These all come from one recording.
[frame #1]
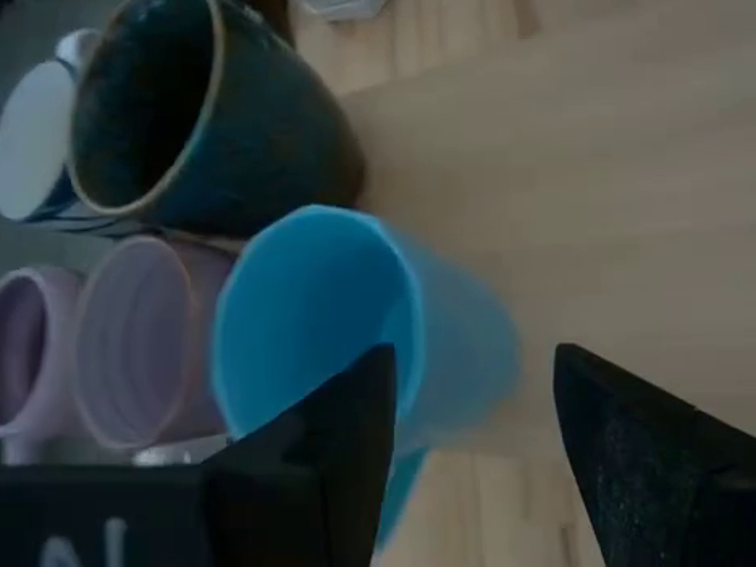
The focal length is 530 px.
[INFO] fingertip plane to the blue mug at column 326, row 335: 0.092 metres
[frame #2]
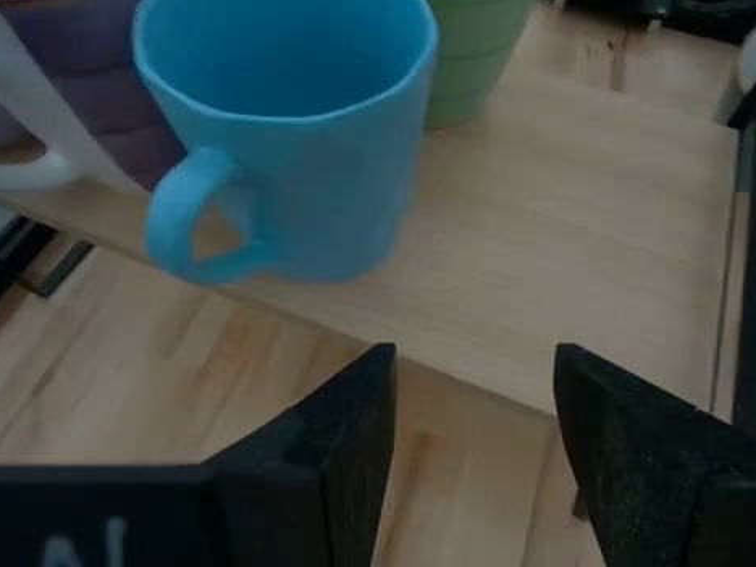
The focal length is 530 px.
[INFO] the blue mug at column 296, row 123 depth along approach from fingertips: 0.041 metres
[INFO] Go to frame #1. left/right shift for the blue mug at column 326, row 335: Left: 0.054 metres
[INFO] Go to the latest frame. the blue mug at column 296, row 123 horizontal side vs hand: Left
